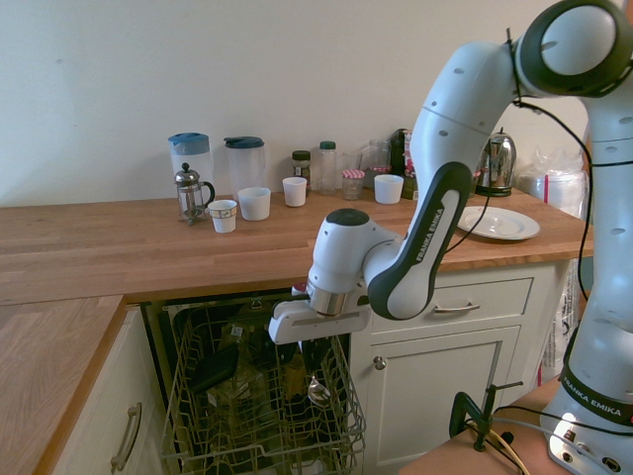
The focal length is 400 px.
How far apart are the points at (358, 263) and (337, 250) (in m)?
0.05
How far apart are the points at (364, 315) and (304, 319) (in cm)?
13.0
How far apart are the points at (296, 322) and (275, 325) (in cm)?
3.8
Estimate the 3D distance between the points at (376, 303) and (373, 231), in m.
0.13
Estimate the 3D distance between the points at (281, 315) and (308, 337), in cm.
8.4
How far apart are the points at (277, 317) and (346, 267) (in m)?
0.16
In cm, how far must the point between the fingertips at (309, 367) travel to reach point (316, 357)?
3.9
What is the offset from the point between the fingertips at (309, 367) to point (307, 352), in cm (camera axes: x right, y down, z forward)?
-0.3, -4.1, -3.7
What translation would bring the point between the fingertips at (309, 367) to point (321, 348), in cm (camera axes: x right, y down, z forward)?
2.6, -4.7, -3.0
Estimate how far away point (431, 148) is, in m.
0.56
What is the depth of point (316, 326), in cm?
74.2
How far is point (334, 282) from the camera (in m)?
0.68
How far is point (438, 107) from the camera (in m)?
0.55
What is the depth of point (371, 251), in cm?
68.1
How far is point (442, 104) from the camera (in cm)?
54.4
